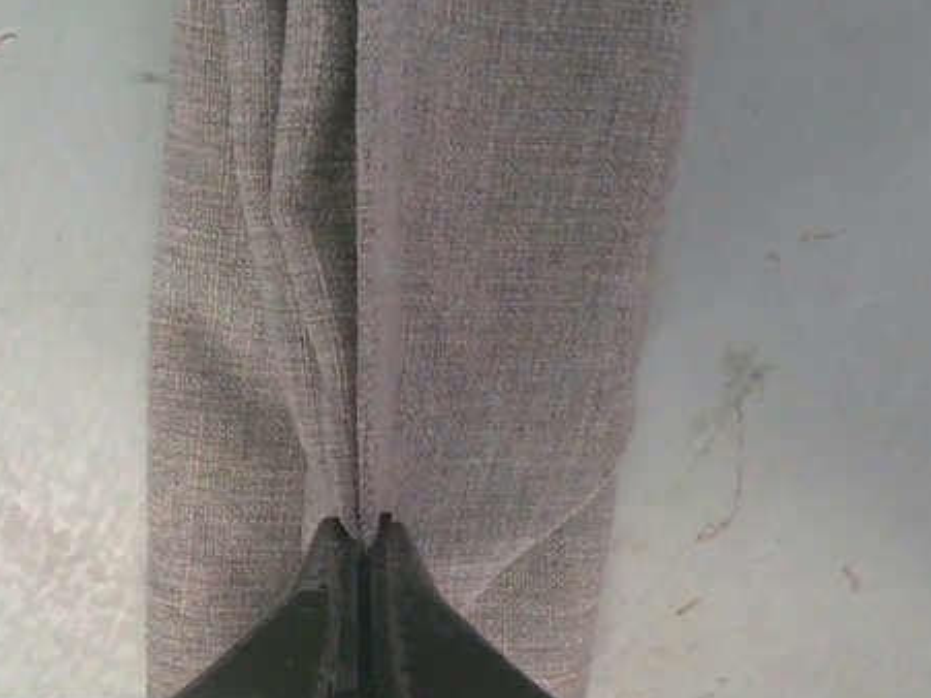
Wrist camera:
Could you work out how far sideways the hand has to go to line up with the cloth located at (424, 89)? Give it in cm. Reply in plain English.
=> Relative to the jaws, the side-to-side position of the cloth located at (424, 89) is 1.0 cm to the right.
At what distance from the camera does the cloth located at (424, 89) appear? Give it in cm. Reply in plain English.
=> Seen from the camera, the cloth located at (424, 89) lies at a depth of 15.2 cm.
